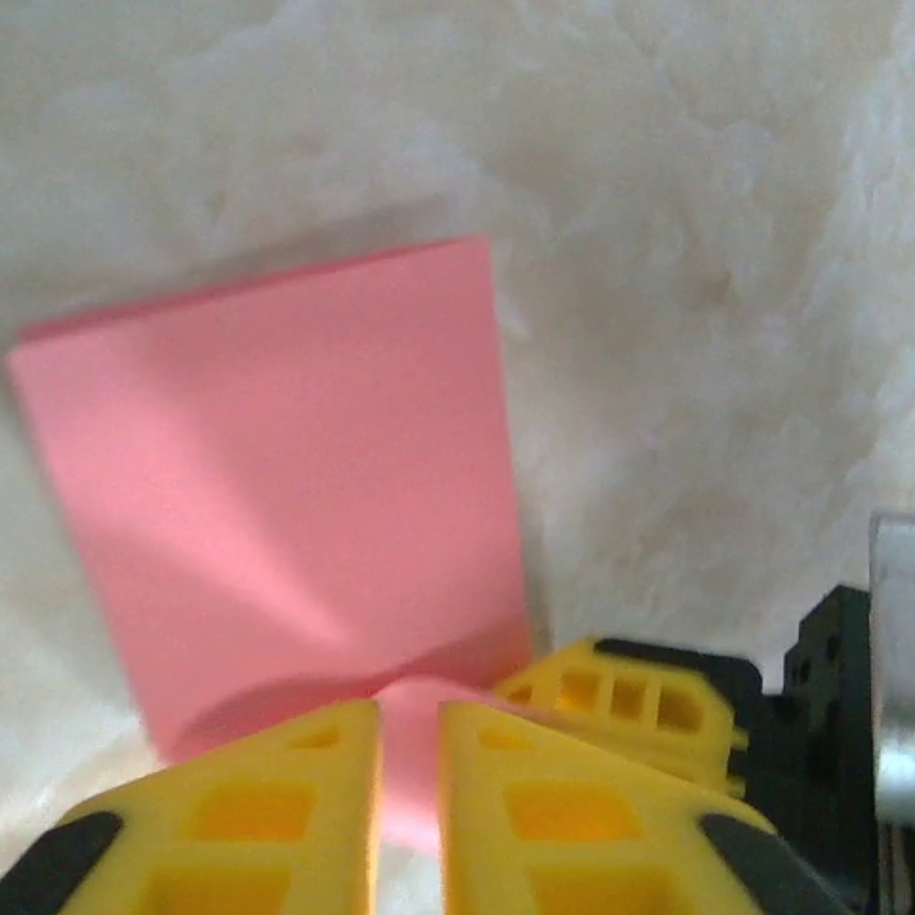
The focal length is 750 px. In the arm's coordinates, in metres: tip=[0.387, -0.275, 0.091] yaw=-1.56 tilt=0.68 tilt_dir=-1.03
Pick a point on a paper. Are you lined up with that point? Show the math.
Paper: at (284, 479)
Where the gripper would land, going straight down: (201, 591)
Offset right in the image ≈ 0.018 m
Offset up in the image ≈ 0.022 m
Image right, in the arm's axes = (cos(yaw), sin(yaw)) = (cos(-1.56), sin(-1.56)) = (0.011, -1.000)
Image up, in the arm's axes = (-sin(yaw), cos(yaw)) = (1.000, 0.011)
Move = offset right × image right + offset up × image up = 0.018 × (0.011, -1.000) + 0.022 × (1.000, 0.011) = (0.022, -0.018) m
Target = tip + move = (0.387, -0.275) + (0.022, -0.018) = (0.409, -0.293) m
Distance to move = √(0.022² + (-0.018)²) = 0.028 m
Lined up (within 0.02 m)? 0.028 ≥ 0.02, so no
